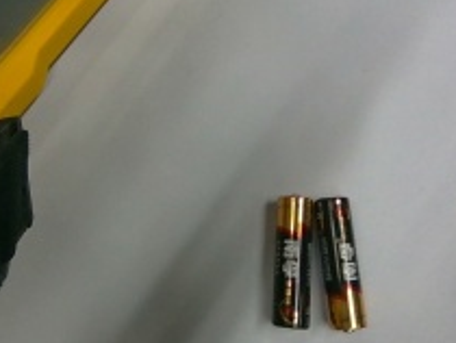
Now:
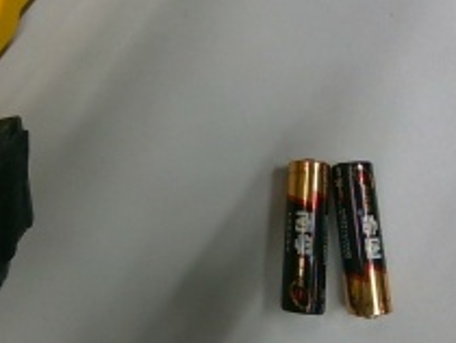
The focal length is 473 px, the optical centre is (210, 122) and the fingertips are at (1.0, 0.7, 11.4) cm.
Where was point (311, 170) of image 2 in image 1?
[297, 204]
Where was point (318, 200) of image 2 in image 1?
[302, 230]
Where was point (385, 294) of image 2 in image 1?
[361, 311]
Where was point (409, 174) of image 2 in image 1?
[382, 206]
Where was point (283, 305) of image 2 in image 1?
[274, 320]
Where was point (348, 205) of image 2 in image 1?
[328, 234]
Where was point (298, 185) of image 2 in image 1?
[286, 217]
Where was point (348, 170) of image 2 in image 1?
[328, 204]
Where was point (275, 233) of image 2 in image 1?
[266, 257]
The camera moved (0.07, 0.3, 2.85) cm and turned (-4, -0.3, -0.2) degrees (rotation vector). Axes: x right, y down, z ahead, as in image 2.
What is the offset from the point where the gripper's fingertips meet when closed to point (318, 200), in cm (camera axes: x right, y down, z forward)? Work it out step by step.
In image 1: (302, 230)
Lens distortion: small
Without the rotation = (302, 230) rotated by (4, 0.3, 0.2) degrees = (303, 196)
Disparity in x = 303 - 318 = -15 px
Pixels from centre = 303 - 210 = 93 px
Depth = (focal length × move right - pixels from centre × move ahead) / disparity = (473 × 0.07 - 93 × 2.85) / (-15) = (33.11 - 265.05) / (-15) = -231.94 / (-15) = 15.5 cm
Right of the camera = (x - centre x) × depth / focal length = (318 - 210) × 15.5 / 473 = 3.5 cm
Down from the camera = (y - centre y) × depth / focal length = (200 - 122) × 15.5 / 473 = 2.6 cm
Offset = (right, down, depth) - fingertips = (3.5, 2.6, 15.5) - (1.0, 0.7, 11.4) = (2.5, 1.9, 4.1) cm
Between the fingers? no
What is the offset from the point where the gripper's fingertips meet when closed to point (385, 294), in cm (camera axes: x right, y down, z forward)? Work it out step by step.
In image 1: (361, 311)
Lens distortion: small
Without the rotation = (361, 311) rotated by (4, 0.3, 0.2) degrees = (359, 274)
Disparity in x = 359 - 385 = -26 px
Pixels from centre = 359 - 210 = 149 px
Depth = (focal length × move right - pixels from centre × move ahead) / disparity = (473 × 0.07 - 149 × 2.85) / (-26) = (33.11 - 424.65) / (-26) = -391.54 / (-26) = 15.1 cm
Right of the camera = (x - centre x) × depth / focal length = (385 - 210) × 15.1 / 473 = 5.6 cm
Down from the camera = (y - centre y) × depth / focal length = (294 - 122) × 15.1 / 473 = 5.5 cm
Offset = (right, down, depth) - fingertips = (5.6, 5.5, 15.1) - (1.0, 0.7, 11.4) = (4.6, 4.8, 3.7) cm
Between the fingers? no
